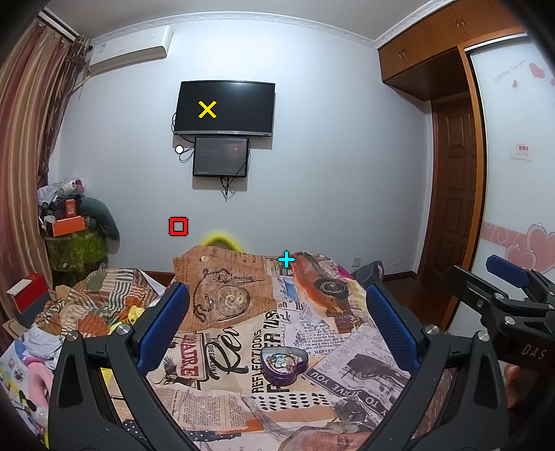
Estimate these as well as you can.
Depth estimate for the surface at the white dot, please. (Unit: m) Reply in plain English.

The surface at the white dot sits about 1.42 m away.

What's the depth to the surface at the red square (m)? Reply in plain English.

1.53 m.

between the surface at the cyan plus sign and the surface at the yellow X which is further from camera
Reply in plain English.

The surface at the yellow X.

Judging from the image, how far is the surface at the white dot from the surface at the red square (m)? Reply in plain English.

That's roughly 0.60 m.

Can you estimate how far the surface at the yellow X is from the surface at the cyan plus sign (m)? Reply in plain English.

It comes to 1.19 m.

